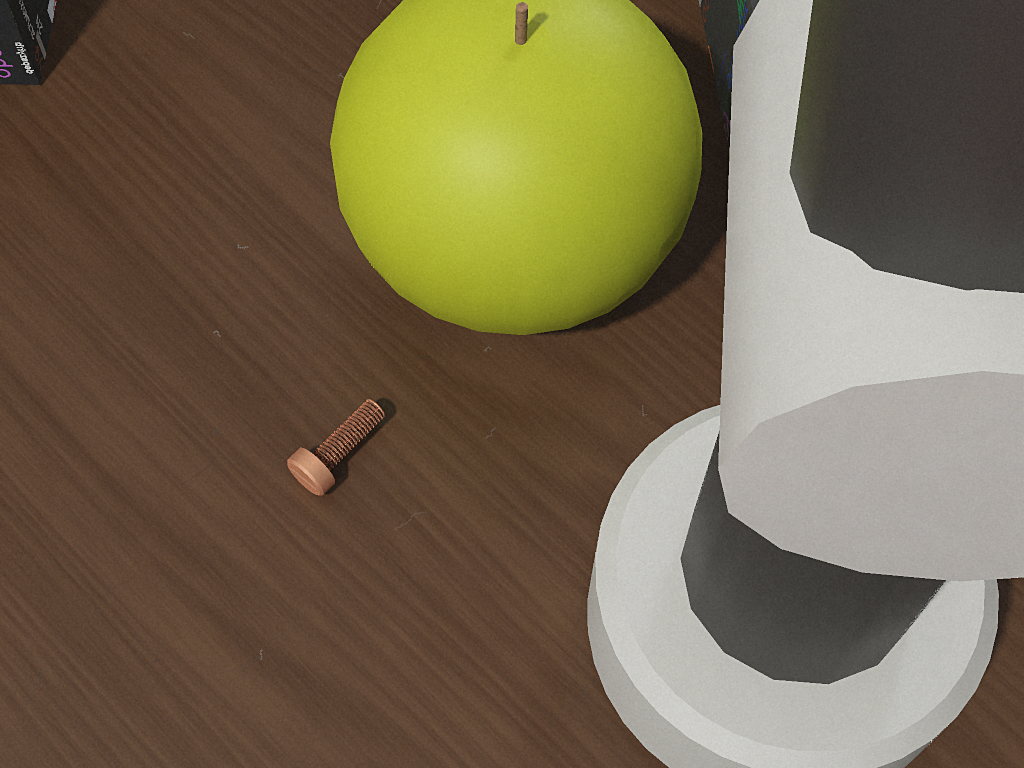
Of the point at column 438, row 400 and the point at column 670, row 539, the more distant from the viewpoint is the point at column 438, row 400.
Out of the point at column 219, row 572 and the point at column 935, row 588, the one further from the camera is the point at column 219, row 572.
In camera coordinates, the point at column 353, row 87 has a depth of 336 millimetres.
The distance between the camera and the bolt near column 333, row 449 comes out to 354 millimetres.
